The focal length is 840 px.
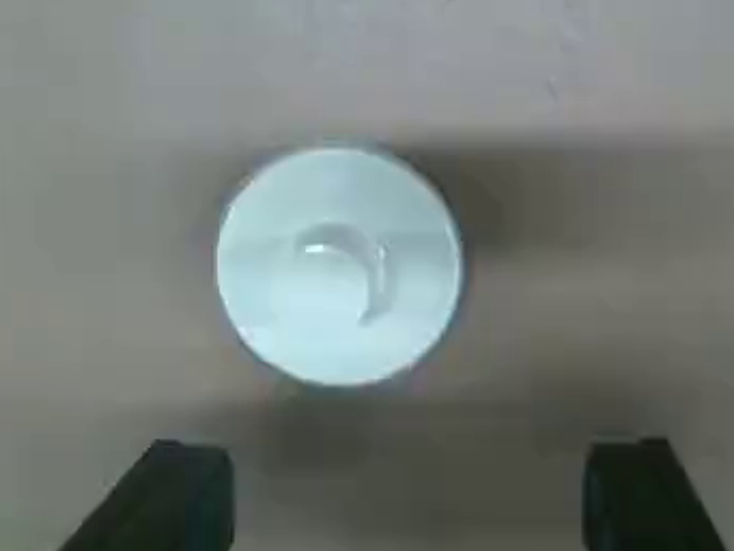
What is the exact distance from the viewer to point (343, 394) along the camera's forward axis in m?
0.222

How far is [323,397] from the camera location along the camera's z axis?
0.223 metres

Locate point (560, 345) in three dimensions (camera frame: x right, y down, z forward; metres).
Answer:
(0.050, 0.018, 0.211)

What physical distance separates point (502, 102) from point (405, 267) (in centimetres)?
4.6

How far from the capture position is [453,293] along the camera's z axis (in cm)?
20.2

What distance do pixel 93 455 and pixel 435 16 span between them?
5.75 inches

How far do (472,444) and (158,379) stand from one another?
8.3 cm

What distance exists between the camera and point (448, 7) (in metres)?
0.193

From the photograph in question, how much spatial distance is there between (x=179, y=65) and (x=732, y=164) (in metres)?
0.137

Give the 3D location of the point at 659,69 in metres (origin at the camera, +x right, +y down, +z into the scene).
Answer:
(0.070, -0.049, 0.190)

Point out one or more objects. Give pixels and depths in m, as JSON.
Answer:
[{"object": "small round silvery-grey metal lid", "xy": [339, 270], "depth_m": 0.201}]

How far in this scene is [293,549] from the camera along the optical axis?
23.5 cm

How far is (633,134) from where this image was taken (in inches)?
7.67

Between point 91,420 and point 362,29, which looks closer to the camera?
point 362,29

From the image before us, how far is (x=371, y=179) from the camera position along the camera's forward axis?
0.658 feet

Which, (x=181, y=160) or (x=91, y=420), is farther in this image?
(x=91, y=420)

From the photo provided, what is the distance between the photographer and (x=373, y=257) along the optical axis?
201 millimetres
